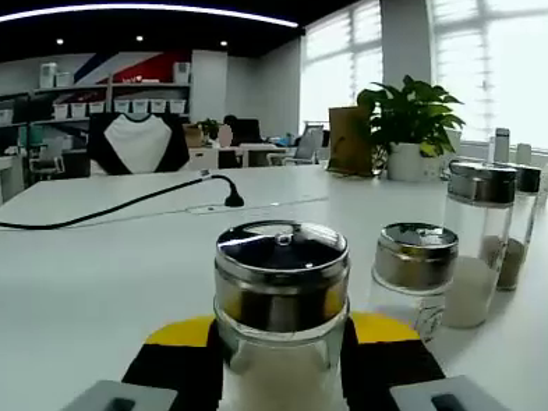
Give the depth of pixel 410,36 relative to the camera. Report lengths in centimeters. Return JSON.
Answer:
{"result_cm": 233.9}
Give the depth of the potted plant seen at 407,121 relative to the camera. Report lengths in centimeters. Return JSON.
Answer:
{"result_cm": 85.1}
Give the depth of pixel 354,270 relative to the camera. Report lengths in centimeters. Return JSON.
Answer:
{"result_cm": 28.9}
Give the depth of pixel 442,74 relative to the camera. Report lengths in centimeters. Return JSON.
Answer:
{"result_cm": 217.0}
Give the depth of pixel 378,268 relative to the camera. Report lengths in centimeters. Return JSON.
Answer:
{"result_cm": 13.7}
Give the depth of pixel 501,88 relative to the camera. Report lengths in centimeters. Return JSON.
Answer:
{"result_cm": 168.2}
